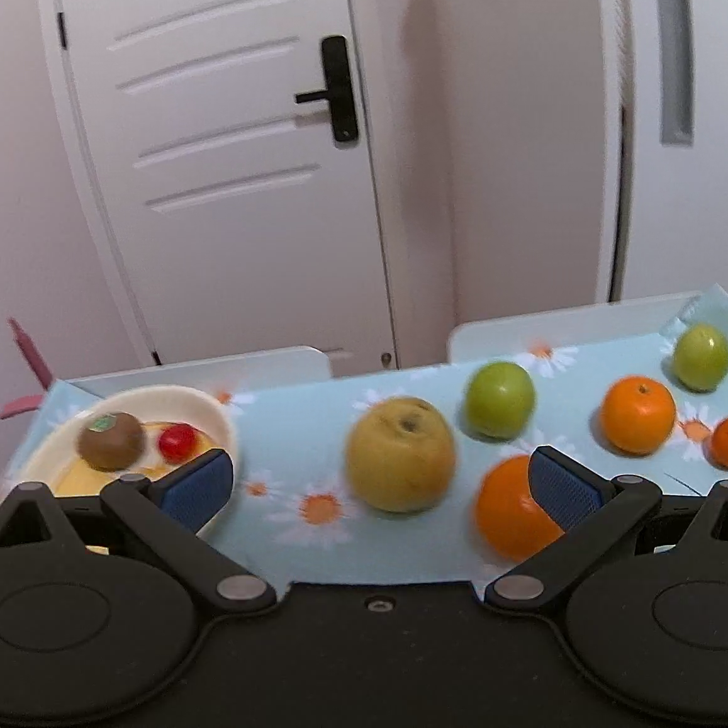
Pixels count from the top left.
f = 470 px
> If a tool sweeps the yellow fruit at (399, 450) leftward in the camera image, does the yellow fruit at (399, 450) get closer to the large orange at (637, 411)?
No
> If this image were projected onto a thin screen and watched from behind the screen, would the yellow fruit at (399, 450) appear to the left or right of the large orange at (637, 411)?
Right
